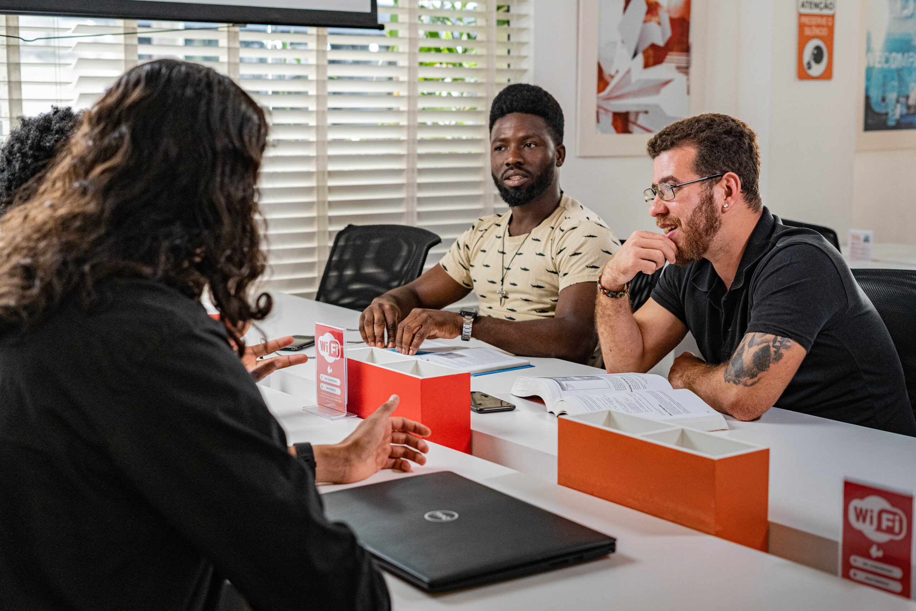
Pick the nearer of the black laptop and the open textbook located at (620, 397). The black laptop, by the look of it.
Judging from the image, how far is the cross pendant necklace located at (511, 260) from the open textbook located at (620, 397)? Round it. That's roughly 3 feet.
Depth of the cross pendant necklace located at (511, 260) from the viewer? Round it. Somewhere near 9 feet.
